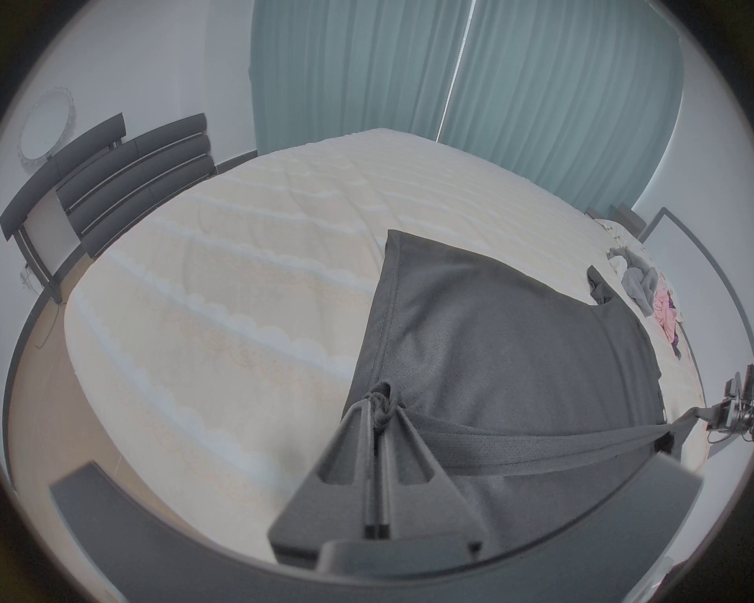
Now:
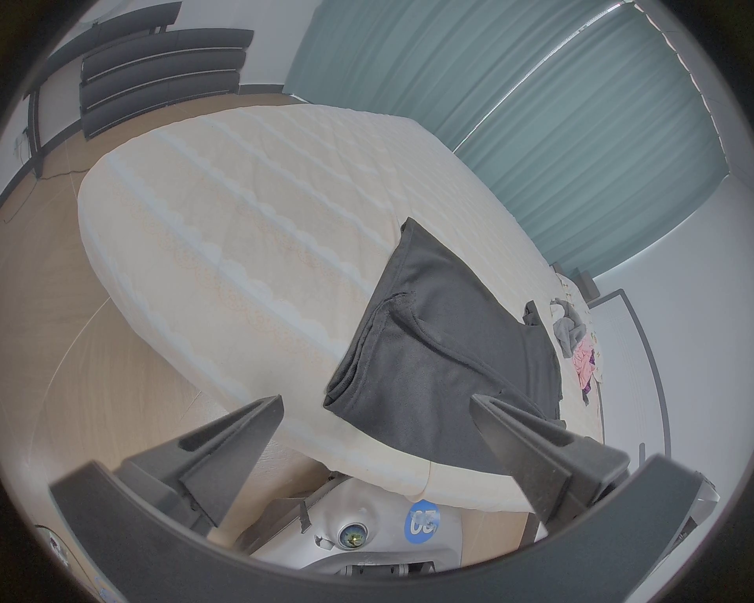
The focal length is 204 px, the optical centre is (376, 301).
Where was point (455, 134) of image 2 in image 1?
[430, 124]
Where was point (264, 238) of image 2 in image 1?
[190, 344]
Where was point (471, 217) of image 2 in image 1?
[480, 196]
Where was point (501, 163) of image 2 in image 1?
[488, 130]
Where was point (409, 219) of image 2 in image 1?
[390, 232]
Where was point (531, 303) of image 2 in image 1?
[592, 269]
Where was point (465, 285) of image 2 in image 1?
[506, 291]
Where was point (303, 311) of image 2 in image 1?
[245, 440]
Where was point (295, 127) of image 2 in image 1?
[239, 186]
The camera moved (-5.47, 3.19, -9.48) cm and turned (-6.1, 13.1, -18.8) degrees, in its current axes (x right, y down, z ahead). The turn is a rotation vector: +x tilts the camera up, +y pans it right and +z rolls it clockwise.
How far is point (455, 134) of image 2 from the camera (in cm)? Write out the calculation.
In image 1: (430, 124)
Lens distortion: too large to triangulate
Depth by eye ≈ 115.8 cm
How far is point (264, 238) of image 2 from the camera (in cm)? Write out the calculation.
In image 1: (190, 344)
Lens distortion: too large to triangulate
Depth by eye ≈ 17.8 cm
